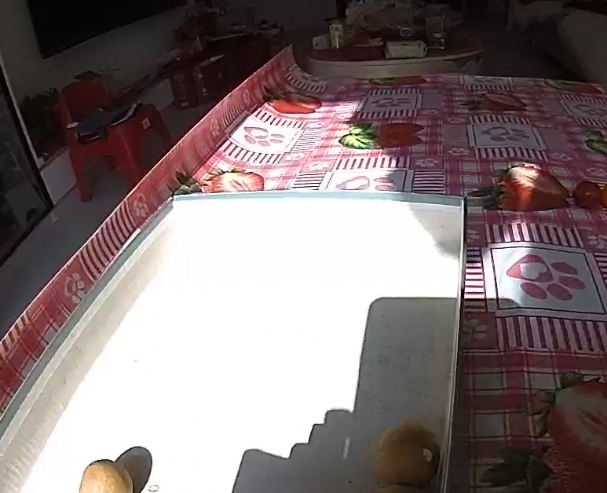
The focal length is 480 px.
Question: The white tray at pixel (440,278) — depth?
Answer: approx. 271 millimeters

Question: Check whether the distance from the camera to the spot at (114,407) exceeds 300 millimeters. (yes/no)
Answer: no

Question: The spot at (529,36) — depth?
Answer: approx. 3036 millimeters

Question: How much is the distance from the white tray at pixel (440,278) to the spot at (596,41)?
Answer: approx. 2034 millimeters

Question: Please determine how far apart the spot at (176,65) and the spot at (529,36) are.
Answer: approx. 2442 millimeters

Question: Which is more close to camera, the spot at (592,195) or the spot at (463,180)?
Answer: the spot at (592,195)

